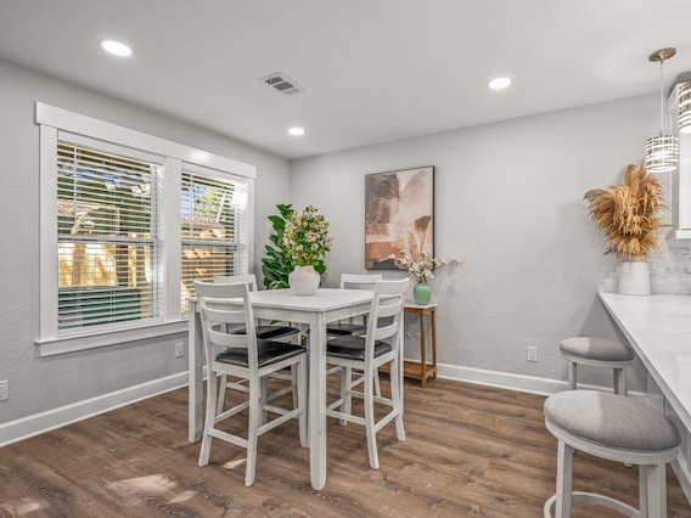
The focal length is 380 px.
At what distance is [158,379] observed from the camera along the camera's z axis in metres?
3.42

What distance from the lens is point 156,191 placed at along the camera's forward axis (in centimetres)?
347

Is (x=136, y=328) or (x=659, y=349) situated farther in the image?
(x=136, y=328)

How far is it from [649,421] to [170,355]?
349 centimetres

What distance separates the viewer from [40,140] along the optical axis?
269 centimetres

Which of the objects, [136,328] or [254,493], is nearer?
[254,493]

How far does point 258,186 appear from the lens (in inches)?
176

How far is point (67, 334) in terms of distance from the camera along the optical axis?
2850 millimetres

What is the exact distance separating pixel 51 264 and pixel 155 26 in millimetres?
1762

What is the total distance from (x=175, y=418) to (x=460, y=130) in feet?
11.5

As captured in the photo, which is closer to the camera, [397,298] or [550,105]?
[397,298]

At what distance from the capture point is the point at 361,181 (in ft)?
14.3

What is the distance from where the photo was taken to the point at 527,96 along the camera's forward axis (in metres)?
2.96

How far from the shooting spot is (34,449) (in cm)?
246

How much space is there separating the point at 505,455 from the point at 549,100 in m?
2.67

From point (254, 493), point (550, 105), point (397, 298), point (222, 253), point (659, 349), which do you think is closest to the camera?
point (659, 349)

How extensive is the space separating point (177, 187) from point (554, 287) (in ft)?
11.4

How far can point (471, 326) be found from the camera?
363cm

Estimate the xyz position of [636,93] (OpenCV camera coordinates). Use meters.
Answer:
(2.26, -1.28, 2.86)

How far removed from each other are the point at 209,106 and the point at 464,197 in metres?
2.44

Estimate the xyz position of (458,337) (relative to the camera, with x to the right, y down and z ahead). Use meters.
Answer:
(1.11, 0.77, 3.70)

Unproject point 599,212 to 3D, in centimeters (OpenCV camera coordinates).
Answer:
(198, -37, 290)

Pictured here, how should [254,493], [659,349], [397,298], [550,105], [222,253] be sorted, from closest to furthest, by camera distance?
[659,349], [254,493], [397,298], [550,105], [222,253]
